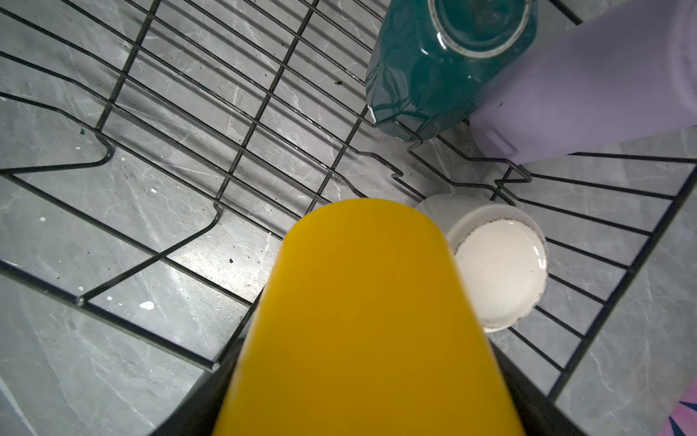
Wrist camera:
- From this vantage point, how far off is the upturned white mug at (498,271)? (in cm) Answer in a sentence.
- The distance between the lens and the upturned white mug at (498,271) is 15.7cm.
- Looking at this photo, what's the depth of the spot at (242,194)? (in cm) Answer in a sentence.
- The range from the camera to the spot at (242,194) is 24.1cm.
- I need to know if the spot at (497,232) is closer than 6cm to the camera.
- no
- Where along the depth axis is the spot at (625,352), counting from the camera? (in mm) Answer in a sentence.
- Measured from the camera, the spot at (625,352) is 303mm away.
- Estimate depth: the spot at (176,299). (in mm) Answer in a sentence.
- Along the camera's viewing axis, the spot at (176,299) is 251mm out.
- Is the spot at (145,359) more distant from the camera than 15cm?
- yes
